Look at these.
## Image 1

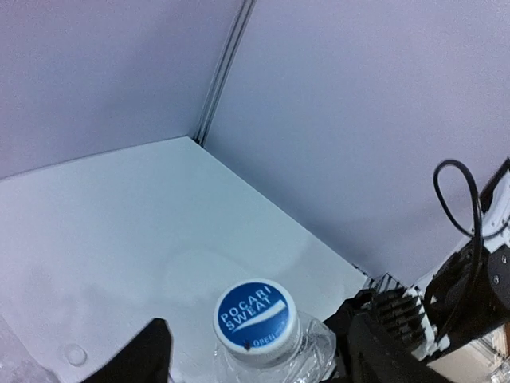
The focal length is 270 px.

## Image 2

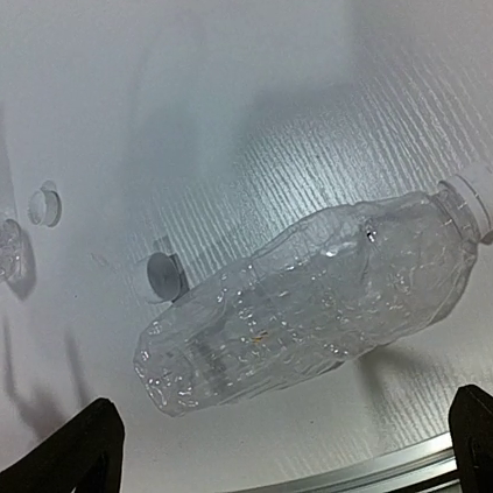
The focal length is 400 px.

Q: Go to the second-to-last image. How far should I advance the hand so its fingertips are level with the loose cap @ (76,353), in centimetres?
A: Roughly 9.0 cm.
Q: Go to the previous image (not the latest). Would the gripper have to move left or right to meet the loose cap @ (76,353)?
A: Going by the photo, left.
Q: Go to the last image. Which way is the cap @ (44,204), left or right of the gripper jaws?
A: Left.
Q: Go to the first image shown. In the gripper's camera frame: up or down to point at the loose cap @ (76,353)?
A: I'd say down.
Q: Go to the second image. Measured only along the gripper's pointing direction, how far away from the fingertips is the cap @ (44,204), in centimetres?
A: Roughly 23.1 cm.
